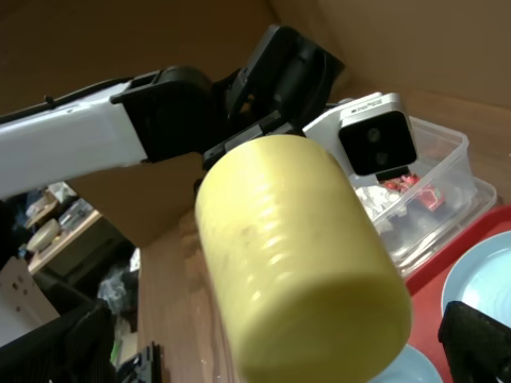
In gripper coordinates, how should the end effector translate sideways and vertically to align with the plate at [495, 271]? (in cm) 24.5 cm right, then 17.3 cm down.
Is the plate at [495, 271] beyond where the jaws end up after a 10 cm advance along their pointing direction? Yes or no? Yes.
